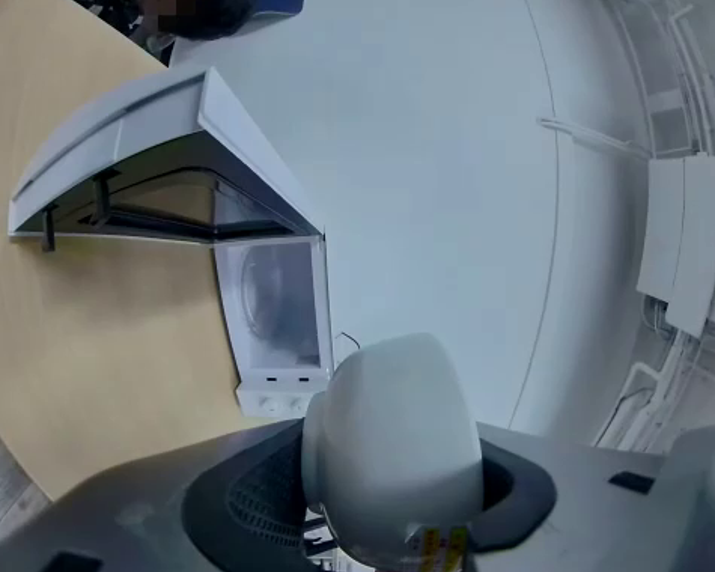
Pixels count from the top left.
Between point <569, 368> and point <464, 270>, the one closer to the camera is point <464, 270>.
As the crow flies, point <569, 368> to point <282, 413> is 180.3 centimeters.
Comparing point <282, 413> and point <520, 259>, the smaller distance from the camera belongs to point <282, 413>.
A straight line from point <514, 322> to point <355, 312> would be 84.4 centimeters long.
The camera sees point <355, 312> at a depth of 102.1 centimeters.
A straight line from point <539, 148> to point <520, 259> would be 55.8 centimeters long.
